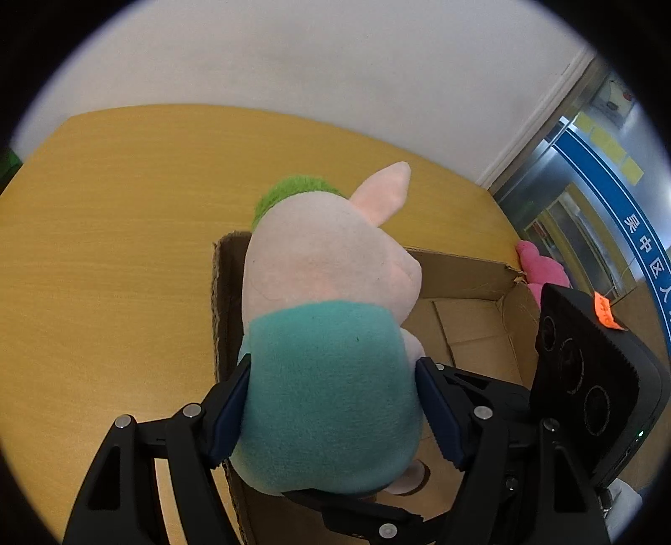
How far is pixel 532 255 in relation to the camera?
51.0cm

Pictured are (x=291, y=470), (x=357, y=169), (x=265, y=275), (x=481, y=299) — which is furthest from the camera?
(x=357, y=169)

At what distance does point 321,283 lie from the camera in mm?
106

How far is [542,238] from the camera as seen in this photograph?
661 mm

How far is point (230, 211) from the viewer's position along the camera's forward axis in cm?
28.4

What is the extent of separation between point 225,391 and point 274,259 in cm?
6.0

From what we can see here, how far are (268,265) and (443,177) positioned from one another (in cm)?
69.6

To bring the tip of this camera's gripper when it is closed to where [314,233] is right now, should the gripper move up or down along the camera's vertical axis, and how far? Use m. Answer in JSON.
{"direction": "up", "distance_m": 0.060}

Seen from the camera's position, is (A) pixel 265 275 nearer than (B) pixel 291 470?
No

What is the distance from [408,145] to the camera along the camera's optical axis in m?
0.631

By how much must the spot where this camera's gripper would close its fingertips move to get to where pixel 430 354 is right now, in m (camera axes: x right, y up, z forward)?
(0.106, -0.039, 0.147)

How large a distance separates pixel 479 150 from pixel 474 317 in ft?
2.089

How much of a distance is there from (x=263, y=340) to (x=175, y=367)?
0.450 ft

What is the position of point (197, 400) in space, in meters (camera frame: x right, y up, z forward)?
(-0.112, -0.088, 0.172)

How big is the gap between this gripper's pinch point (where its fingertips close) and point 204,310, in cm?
14.7

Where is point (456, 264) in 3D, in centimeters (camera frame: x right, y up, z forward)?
(13.6, 2.9, 27.3)

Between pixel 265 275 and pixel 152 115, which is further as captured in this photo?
pixel 152 115

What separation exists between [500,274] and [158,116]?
0.681 meters

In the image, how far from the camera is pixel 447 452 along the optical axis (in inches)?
2.62

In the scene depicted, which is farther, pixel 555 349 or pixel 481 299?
pixel 481 299

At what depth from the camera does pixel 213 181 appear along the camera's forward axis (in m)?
0.300

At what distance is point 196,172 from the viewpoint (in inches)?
11.66

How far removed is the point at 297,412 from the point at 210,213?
268mm

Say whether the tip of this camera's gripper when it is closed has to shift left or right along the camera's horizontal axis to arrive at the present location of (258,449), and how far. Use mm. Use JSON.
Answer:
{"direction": "left", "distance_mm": 30}

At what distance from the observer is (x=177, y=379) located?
173mm

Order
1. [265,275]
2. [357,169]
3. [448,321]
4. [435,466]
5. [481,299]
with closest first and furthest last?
1. [265,275]
2. [435,466]
3. [448,321]
4. [481,299]
5. [357,169]

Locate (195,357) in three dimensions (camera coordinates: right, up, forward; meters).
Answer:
(-0.119, -0.057, 0.188)
